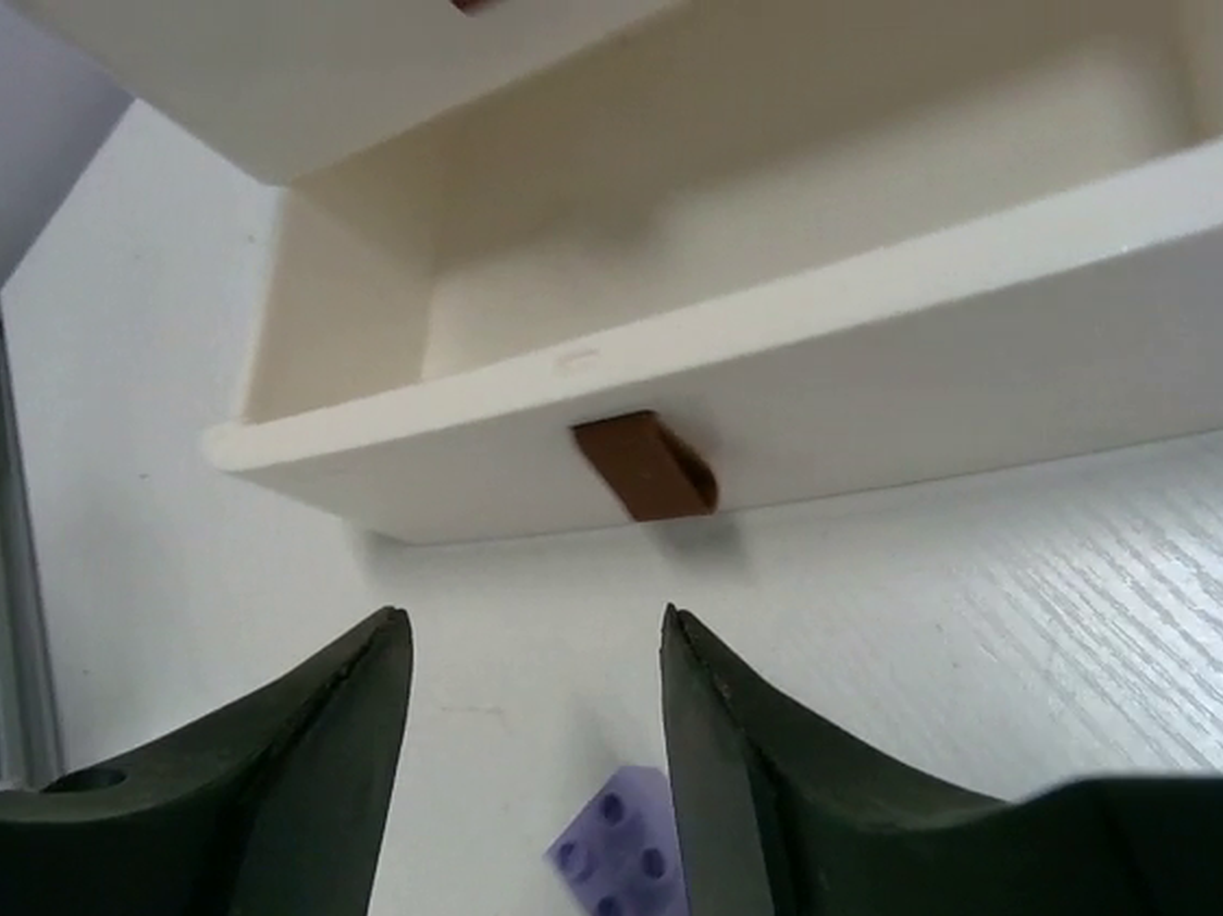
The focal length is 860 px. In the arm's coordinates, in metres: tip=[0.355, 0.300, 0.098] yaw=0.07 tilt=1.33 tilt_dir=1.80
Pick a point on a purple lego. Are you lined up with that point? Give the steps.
Purple lego: pixel (616, 858)
Going straight down, the gripper lands at: (728, 709)
Error right in the image ≈ -0.022 m
Error up in the image ≈ -0.036 m
Image right, in the arm's axes = (cos(yaw), sin(yaw)) = (cos(0.07), sin(0.07)) = (0.998, 0.070)
Image up, in the arm's axes = (-sin(yaw), cos(yaw)) = (-0.070, 0.998)
Move = error right × image right + error up × image up = -0.022 × (0.998, 0.070) + (-0.036) × (-0.070, 0.998) = (-0.019, -0.037) m
Goal = tip + move = (0.355, 0.300) + (-0.019, -0.037) = (0.336, 0.263) m
Distance to move = √((-0.019)² + (-0.037)²) = 0.042 m
Lined up (within 0.02 m)? 0.042 ≥ 0.02, so no
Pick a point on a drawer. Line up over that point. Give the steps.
Drawer: pixel (660, 196)
Going straight down, the gripper lands at: (728, 709)
Error right in the image ≈ -0.007 m
Error up in the image ≈ 0.160 m
Image right, in the arm's axes = (cos(yaw), sin(yaw)) = (cos(0.07), sin(0.07)) = (0.998, 0.070)
Image up, in the arm's axes = (-sin(yaw), cos(yaw)) = (-0.070, 0.998)
Move = error right × image right + error up × image up = -0.007 × (0.998, 0.070) + 0.160 × (-0.070, 0.998) = (-0.018, 0.159) m
Goal = tip + move = (0.355, 0.300) + (-0.018, 0.159) = (0.337, 0.459) m
Distance to move = √((-0.018)² + 0.159²) = 0.160 m
Lined up before the move (within 0.02 m)? 0.160 ≥ 0.02, so no
